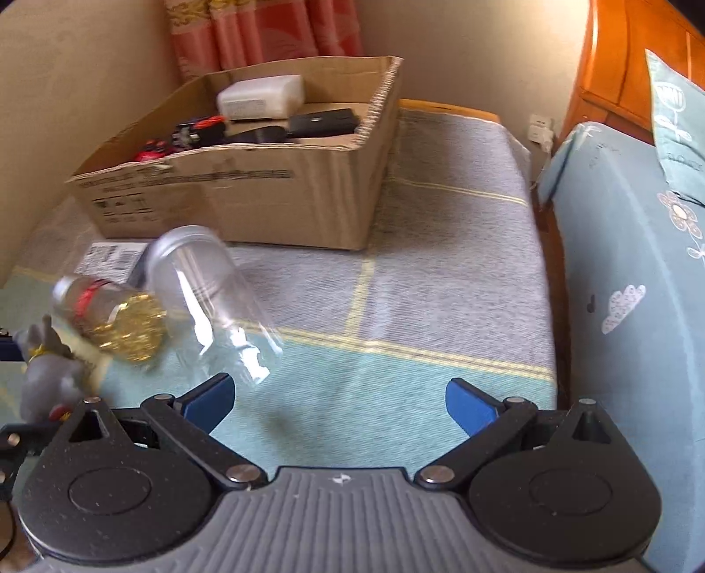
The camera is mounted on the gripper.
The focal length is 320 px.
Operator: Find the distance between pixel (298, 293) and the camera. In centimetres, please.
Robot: ~19.9 centimeters
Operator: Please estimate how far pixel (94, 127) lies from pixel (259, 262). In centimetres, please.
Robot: ~43.1 centimeters
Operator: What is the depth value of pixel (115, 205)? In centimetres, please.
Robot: ~20.6 centimeters
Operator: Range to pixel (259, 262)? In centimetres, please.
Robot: ~21.5 centimeters
